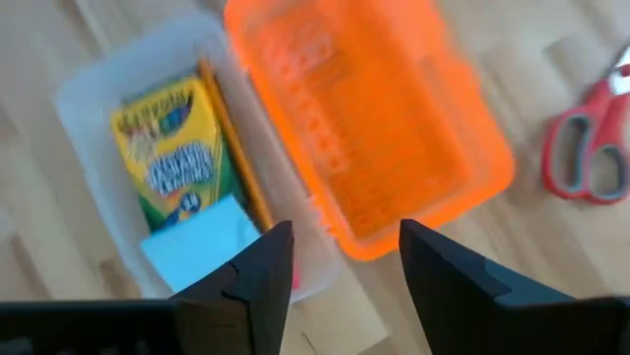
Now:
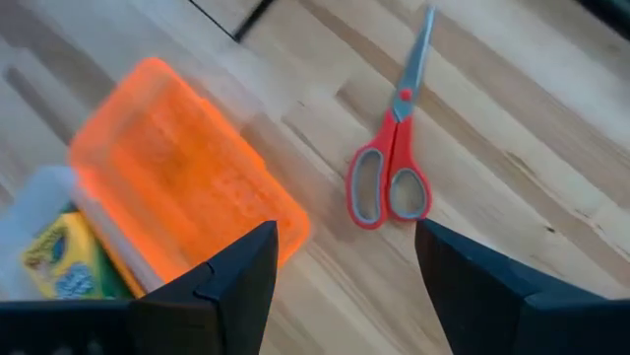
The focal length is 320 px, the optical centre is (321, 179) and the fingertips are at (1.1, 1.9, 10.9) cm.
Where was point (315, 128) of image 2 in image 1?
[515, 77]
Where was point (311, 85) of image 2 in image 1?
[521, 33]
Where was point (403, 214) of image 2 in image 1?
[597, 193]
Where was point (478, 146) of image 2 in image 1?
out of view
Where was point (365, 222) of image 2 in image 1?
[562, 189]
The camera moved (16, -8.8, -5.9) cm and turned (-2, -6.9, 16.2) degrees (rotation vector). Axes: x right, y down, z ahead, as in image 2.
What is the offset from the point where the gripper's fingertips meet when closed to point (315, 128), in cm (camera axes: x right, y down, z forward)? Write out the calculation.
In image 1: (515, 77)
Lens distortion: small
Corrected for the turn = (515, 77) rotated by (2, 6.9, -16.2) degrees = (532, -5)
Disparity in x = 532 − 315 = 217 px
Pixels from centre = 532 − 321 = 211 px
Depth = (focal length × move right − pixels from centre × move ahead) ÷ disparity = (320 × 16 − 211 × (-5.9)) ÷ 217 = (5120 − (-1244.9)) ÷ 217 = 6364.9 ÷ 217 = 29.3 cm
Right of the camera = (x − centre x) × depth ÷ focal length = (315 − 321) × 29.3 ÷ 320 = -0.5 cm
Down from the camera = (y − centre y) × depth ÷ focal length = (128 − 179) × 29.3 ÷ 320 = -4.7 cm
From the fingertips = (right, down, depth) − fingertips = (-0.5, -4.7, 29.3) − (1.1, 1.9, 10.9) = (-1.6, -6.6, 18.4) cm
Is that point where the fingertips would close? no
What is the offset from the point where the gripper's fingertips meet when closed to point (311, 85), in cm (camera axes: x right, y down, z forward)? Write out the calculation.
In image 1: (521, 33)
Lens distortion: small
Corrected for the turn = (521, 33) rotated by (2, 6.9, -16.2) degrees = (526, -54)
Disparity in x = 526 − 311 = 215 px
Pixels from centre = 526 − 321 = 205 px
Depth = (focal length × move right − pixels from centre × move ahead) ÷ disparity = (320 × 16 − 205 × (-5.9)) ÷ 215 = (5120 − (-1209.5)) ÷ 215 = 6329.5 ÷ 215 = 29.4 cm
Right of the camera = (x − centre x) × depth ÷ focal length = (311 − 321) × 29.4 ÷ 320 = -0.9 cm
Down from the camera = (y − centre y) × depth ÷ focal length = (85 − 179) × 29.4 ÷ 320 = -8.6 cm
From the fingertips = (right, down, depth) − fingertips = (-0.9, -8.6, 29.4) − (1.1, 1.9, 10.9) = (-2.0, -10.5, 18.5) cm
Is that point where the fingertips would close? no
